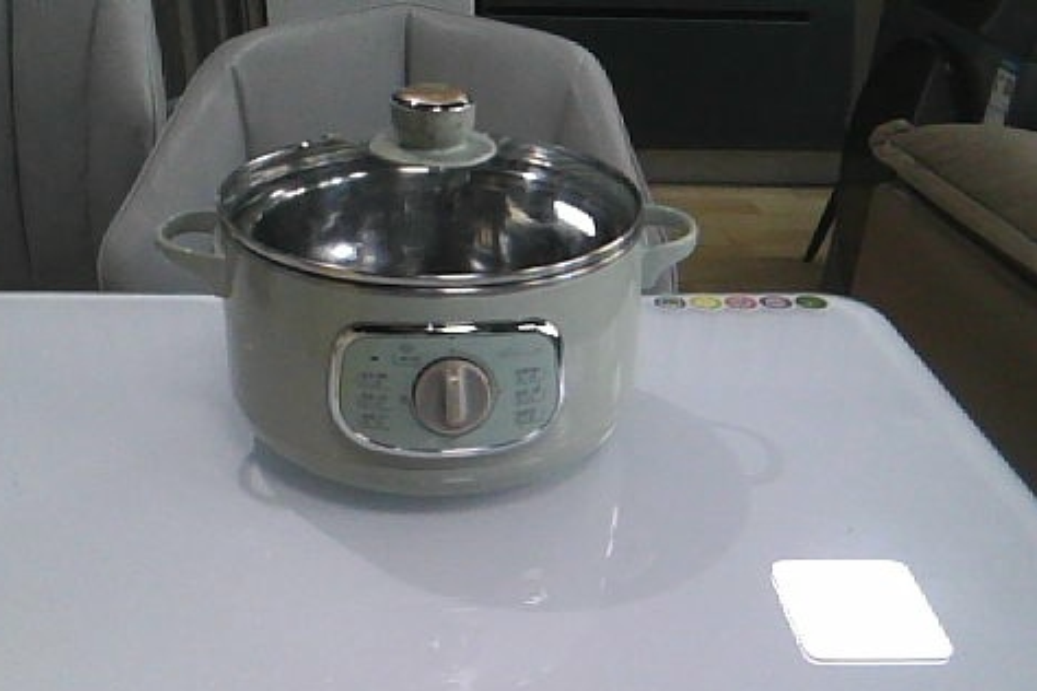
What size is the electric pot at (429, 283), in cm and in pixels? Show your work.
Actual size ≈ 25.1 cm
Opposite edges: (219, 196), (619, 399)
Size in the image = √((619 − 219)² + (399 − 196)²) = 449 px
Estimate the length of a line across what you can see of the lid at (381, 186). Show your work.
Actual size ≈ 23.8 cm
Opposite edges: (222, 186), (635, 186)
Size in the image = 635 − 222 = 413 px
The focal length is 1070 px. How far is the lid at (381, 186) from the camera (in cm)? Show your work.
Depth = focal length × actual size ÷ size in the image = 1070 × 23.8 ÷ 413 = 61.7 cm
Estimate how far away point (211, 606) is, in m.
0.535
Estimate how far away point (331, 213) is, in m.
0.576
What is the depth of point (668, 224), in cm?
64.6
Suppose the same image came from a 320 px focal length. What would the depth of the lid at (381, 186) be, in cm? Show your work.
Depth = focal length × actual size ÷ size in the image = 320 × 23.8 ÷ 413 = 18.4 cm
